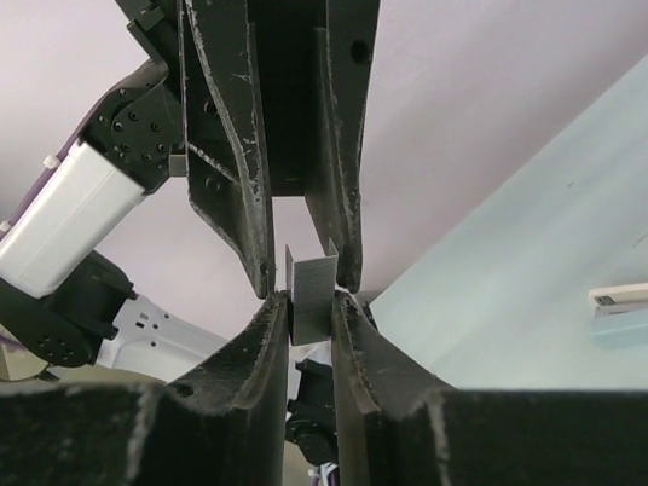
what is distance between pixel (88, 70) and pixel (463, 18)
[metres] Just about 0.505 m.
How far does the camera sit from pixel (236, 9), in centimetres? It's roughly 14.9 cm from the lens.
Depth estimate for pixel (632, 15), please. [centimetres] Roughly 66.8 cm from the viewpoint.
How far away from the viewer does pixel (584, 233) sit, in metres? The camera is 0.536 m from pixel (584, 233).
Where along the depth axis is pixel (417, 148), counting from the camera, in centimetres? Roughly 71.8 cm.
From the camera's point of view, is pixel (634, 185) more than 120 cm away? No.
